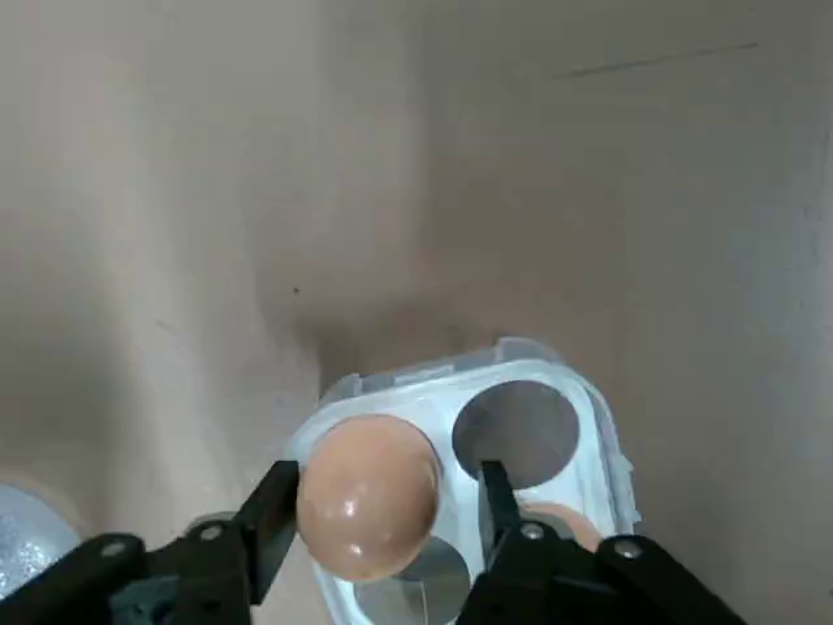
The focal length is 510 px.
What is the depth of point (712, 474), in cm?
19.8
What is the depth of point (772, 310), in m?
0.183
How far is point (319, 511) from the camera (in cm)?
12.4
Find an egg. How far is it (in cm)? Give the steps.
Pixel: (368, 488)
Opposite edges: (368, 414), (368, 580)
Size in pixels = 580 - 414 = 166 px
True size: about 4.2 cm
Depth = focal length * true size / size in pixels = 510 * 4.2 / 166 = 12.9 cm
